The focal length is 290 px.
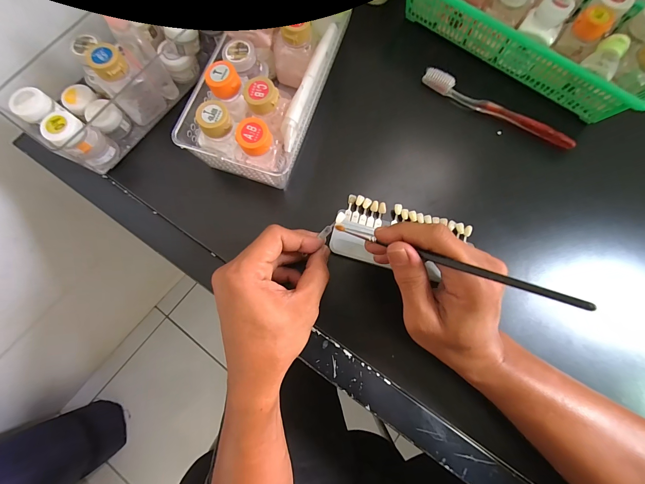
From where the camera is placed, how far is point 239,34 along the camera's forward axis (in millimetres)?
282

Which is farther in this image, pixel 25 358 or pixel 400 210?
pixel 25 358

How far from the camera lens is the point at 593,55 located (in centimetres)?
29.6

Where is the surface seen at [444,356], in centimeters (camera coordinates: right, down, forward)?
(9.9, 9.2, 23.3)

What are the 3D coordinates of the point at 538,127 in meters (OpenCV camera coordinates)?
(0.253, -0.134, 0.337)

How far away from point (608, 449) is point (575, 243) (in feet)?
1.865

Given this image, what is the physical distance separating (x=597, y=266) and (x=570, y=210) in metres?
0.132

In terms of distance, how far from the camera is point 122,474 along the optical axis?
0.858 meters

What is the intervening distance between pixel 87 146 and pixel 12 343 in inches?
22.25

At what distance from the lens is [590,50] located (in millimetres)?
318

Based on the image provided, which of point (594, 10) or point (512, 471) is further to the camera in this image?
point (594, 10)

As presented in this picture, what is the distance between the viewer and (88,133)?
0.281 meters

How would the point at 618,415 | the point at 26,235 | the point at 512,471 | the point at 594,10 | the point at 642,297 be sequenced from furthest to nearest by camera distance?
the point at 642,297 → the point at 26,235 → the point at 594,10 → the point at 512,471 → the point at 618,415

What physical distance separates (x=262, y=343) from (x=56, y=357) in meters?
0.793

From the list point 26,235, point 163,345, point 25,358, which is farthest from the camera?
point 163,345

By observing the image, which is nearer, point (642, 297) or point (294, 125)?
point (294, 125)

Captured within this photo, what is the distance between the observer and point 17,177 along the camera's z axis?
0.410m

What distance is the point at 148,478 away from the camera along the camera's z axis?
896mm

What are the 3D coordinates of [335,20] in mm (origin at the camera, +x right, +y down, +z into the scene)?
(14, -229, 298)

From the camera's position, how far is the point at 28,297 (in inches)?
21.10

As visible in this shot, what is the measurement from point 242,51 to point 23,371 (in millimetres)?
839

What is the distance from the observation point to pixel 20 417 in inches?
29.42

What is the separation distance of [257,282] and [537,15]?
402 millimetres
